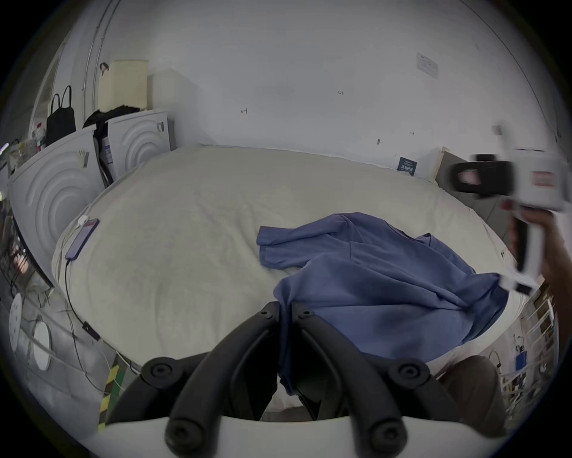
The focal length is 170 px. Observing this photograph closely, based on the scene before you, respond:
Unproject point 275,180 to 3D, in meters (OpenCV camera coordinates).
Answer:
(-0.039, -0.181, 0.603)

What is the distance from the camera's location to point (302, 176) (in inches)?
26.04

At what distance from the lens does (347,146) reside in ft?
3.53

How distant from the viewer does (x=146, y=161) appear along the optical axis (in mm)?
784

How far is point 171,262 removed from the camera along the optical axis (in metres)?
0.28

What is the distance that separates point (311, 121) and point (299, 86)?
264mm

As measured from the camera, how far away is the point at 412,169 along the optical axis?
1.08m

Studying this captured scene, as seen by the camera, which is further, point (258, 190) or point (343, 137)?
point (343, 137)

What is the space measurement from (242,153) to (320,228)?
800mm

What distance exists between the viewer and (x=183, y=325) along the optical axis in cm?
20.2

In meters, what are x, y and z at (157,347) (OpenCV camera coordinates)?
(-0.194, 0.177, 0.163)

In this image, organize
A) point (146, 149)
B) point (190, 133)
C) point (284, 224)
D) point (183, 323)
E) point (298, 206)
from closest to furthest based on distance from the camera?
point (183, 323) → point (284, 224) → point (298, 206) → point (146, 149) → point (190, 133)

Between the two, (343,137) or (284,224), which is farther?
(343,137)

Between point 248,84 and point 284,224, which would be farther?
point 248,84

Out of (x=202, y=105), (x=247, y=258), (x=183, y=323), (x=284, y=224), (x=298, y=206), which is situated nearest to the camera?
(x=183, y=323)

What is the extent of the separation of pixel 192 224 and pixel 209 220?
0.154ft

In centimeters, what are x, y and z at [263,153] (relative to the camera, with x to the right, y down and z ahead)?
(-13.4, -45.2, 92.6)

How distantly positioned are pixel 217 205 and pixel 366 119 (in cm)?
113.6

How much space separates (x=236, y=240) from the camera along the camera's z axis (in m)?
0.35

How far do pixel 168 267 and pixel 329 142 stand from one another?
1.19 m

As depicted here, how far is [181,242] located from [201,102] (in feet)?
4.05

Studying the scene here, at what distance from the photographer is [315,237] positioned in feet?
1.07

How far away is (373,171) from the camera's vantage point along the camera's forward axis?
912 mm
